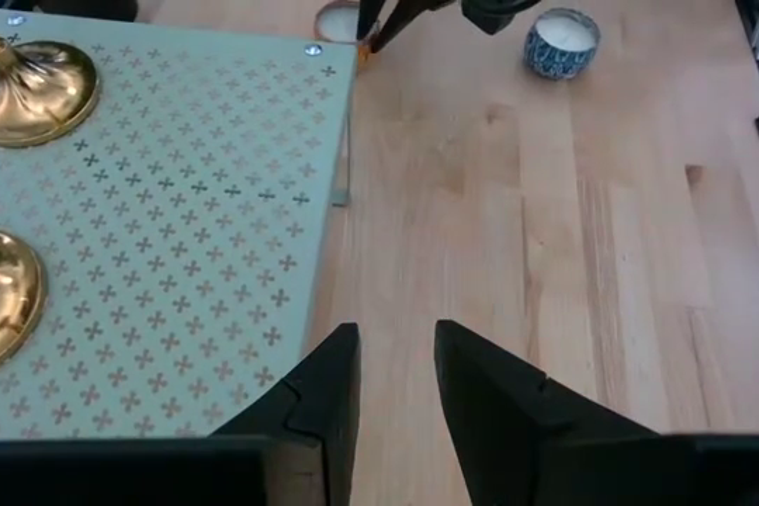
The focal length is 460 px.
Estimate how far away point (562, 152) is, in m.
0.39
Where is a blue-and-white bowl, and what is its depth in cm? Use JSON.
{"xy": [554, 62], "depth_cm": 40.2}
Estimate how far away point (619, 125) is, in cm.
40.0
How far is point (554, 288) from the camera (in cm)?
33.4
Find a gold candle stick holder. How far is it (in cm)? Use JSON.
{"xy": [30, 93], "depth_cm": 21.4}
